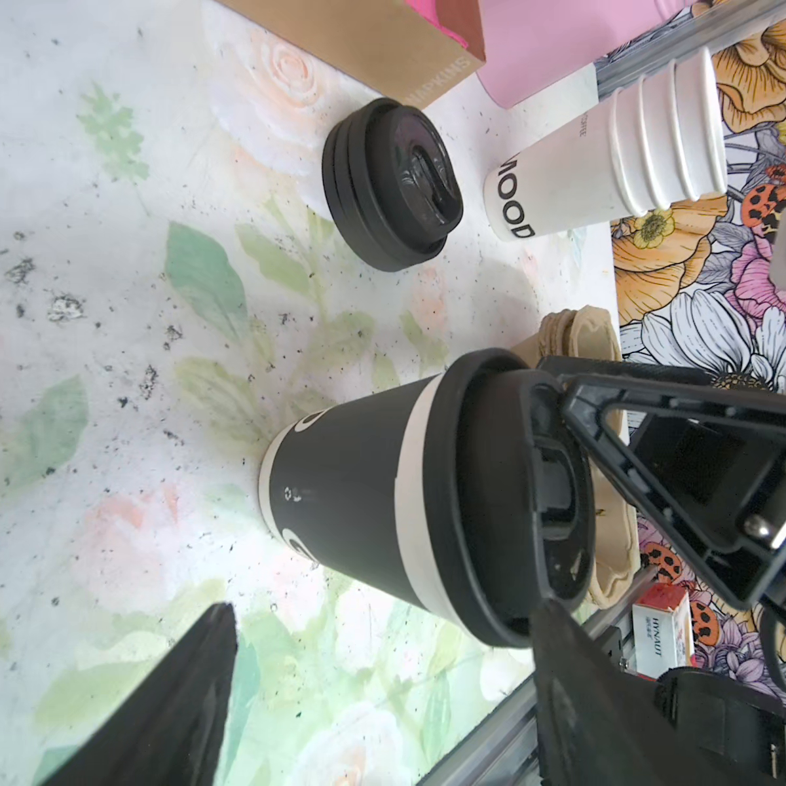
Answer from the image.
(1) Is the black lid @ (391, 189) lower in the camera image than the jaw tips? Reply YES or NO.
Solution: NO
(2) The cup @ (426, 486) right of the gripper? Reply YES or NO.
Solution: YES
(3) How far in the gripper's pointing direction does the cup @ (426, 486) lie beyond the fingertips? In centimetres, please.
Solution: 3.7 centimetres
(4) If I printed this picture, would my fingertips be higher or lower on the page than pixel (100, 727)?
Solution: higher
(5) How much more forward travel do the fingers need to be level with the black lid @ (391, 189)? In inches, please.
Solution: 7.5 inches
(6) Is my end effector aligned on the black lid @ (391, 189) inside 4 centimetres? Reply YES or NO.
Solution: NO
